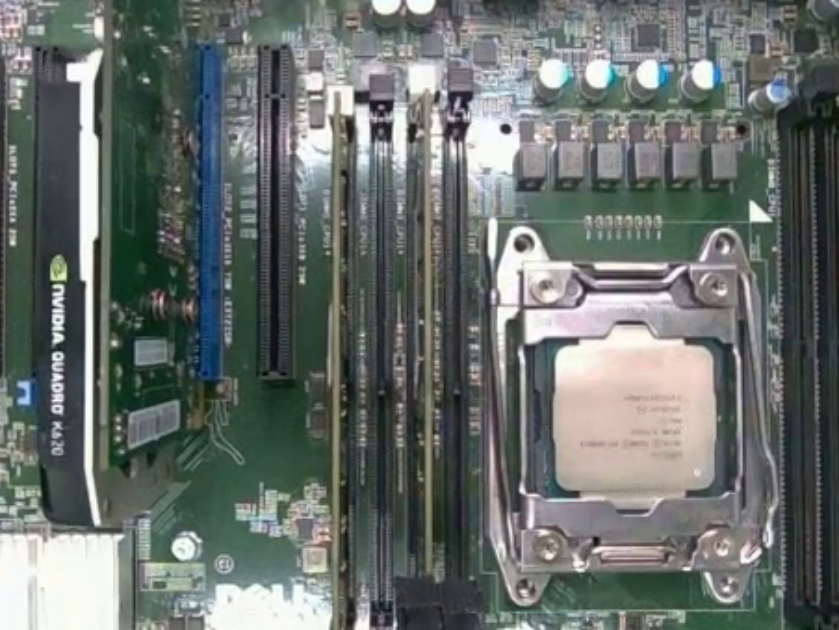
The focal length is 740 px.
- Work out how far the black expansion card seen at (71, 262) is from the camera's viewpoint. Measure in metres. Digits only.
= 0.134
- Let's figure out how wide the silver processor chip seen at (633, 411) is. Measure in metres. Digits only.
= 0.044
- How far off is the silver processor chip seen at (633, 411) from whoever took this picture in metres? Digits only.
= 0.195
